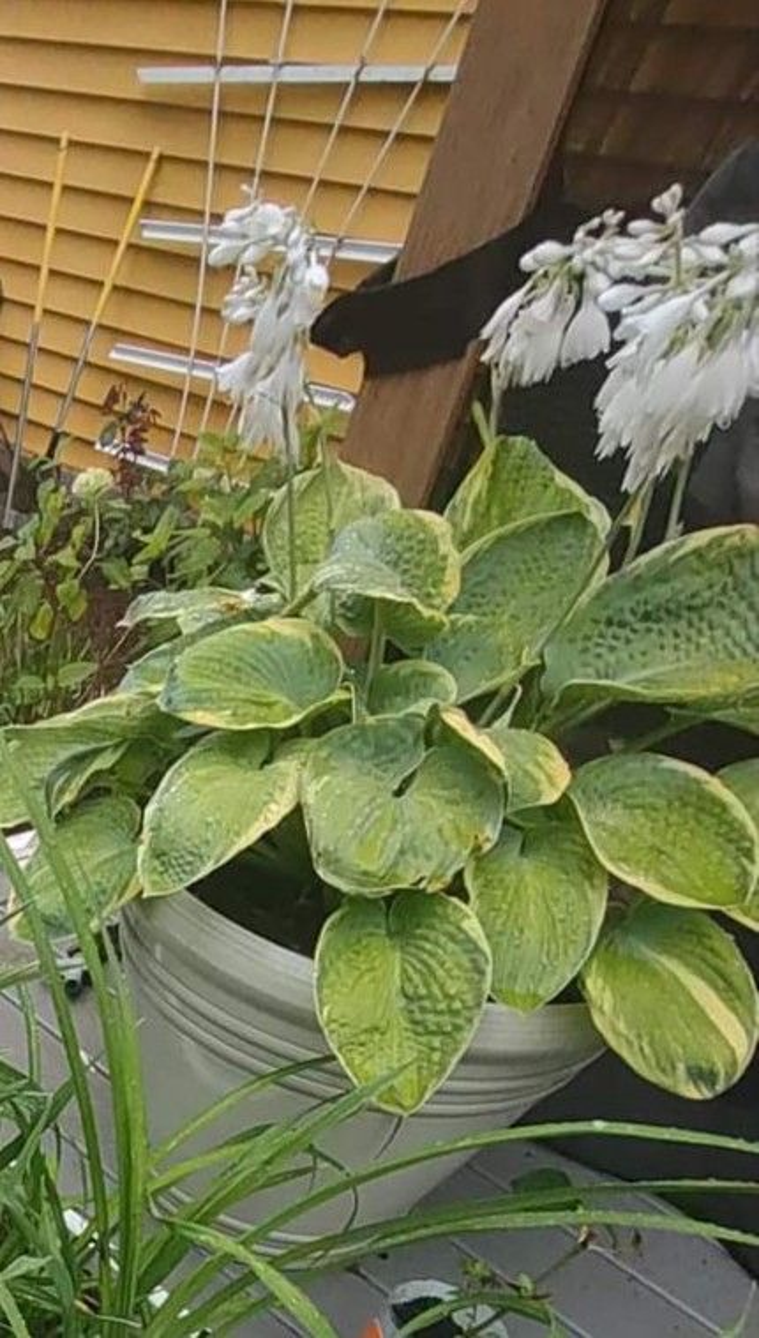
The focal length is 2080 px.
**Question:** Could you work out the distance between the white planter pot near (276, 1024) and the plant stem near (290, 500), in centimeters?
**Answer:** 50.0 cm

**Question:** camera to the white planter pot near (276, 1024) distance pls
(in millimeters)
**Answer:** 1877 mm

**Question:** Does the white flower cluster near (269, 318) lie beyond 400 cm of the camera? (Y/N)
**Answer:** N

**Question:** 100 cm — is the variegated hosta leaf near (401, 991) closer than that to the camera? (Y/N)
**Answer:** N

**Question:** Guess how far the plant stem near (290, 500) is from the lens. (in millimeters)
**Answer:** 2003 mm

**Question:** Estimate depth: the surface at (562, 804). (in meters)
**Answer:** 1.895 m

